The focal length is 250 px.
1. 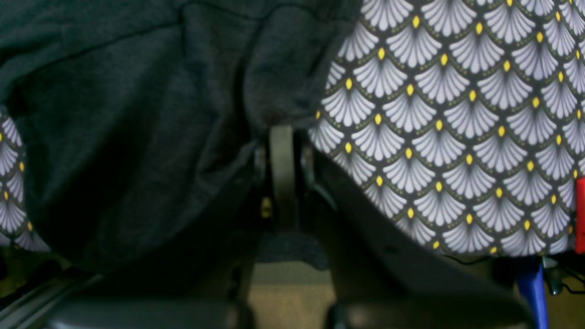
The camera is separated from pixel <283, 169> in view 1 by 9.6cm.
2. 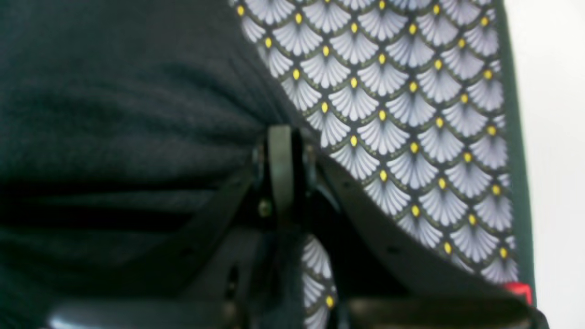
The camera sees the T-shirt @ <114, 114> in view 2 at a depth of 13.5cm.
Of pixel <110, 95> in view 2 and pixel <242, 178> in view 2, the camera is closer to pixel <242, 178> in view 2.
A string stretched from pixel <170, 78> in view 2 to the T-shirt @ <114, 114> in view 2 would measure 3.5cm.
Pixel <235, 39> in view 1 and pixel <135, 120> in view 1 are 7.4cm apart.
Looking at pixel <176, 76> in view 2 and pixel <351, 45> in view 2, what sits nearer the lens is pixel <176, 76> in view 2.
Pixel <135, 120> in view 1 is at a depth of 14.3cm.
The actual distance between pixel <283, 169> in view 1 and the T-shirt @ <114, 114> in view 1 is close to 11.1cm.
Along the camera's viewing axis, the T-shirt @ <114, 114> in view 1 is 14.0cm out.
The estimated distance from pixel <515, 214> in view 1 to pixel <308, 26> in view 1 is 18.0cm.
